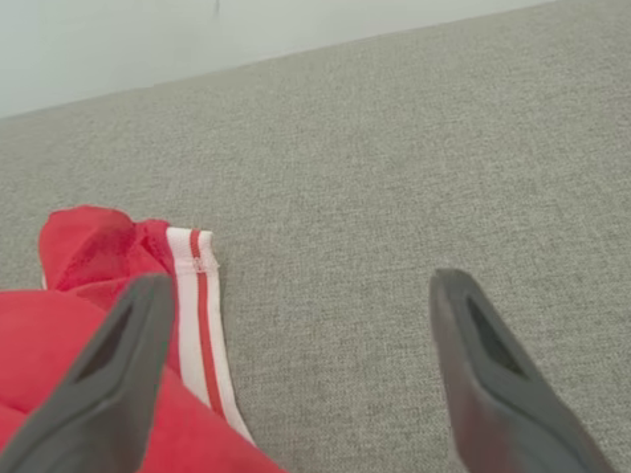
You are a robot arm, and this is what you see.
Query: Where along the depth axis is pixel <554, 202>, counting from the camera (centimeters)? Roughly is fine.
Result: Looks like 24 cm.
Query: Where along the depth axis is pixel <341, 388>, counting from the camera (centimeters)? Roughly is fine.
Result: Looks like 20 cm.
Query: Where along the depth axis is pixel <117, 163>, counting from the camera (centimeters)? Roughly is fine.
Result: Looks like 34 cm.
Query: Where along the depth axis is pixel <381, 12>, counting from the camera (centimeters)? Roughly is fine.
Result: Looks like 58 cm.
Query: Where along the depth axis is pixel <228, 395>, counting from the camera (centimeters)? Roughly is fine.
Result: Looks like 20 cm.
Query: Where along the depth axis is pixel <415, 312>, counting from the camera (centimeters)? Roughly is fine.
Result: Looks like 21 cm.
